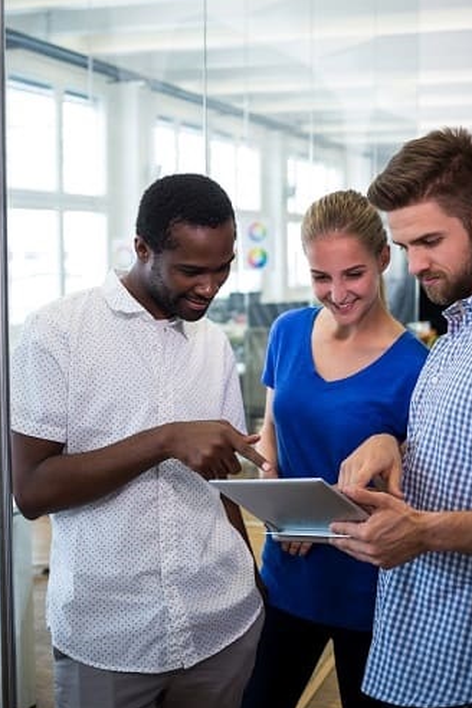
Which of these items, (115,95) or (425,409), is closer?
(425,409)

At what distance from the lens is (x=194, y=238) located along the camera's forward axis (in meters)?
1.61

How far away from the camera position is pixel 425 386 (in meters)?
1.60

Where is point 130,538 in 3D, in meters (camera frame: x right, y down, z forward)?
(-0.16, 0.28, 1.57)

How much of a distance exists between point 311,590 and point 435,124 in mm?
10478

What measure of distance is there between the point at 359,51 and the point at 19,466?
2949 mm

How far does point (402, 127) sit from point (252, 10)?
80.7 inches

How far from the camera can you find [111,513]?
1.57 metres

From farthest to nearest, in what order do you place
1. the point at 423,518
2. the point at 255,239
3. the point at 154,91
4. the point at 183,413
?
the point at 255,239, the point at 154,91, the point at 183,413, the point at 423,518

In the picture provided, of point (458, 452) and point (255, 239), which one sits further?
point (255, 239)

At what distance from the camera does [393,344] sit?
6.79 feet

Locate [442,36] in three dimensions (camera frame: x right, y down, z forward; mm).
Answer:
(1559, -2396, 7619)

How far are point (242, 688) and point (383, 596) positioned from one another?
12.5 inches

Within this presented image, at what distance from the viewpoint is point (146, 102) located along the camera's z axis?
2.34m

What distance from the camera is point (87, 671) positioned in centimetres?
158

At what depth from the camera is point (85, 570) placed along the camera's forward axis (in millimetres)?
1569

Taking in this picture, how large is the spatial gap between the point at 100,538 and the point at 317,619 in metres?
0.67

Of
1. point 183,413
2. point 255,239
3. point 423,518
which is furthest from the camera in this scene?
point 255,239

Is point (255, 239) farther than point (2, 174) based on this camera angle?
Yes

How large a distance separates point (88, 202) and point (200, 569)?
82 cm

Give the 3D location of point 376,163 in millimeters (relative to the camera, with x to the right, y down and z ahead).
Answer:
(623, -847, 4513)

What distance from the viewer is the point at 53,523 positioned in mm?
1635

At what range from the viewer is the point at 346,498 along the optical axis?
1388 mm
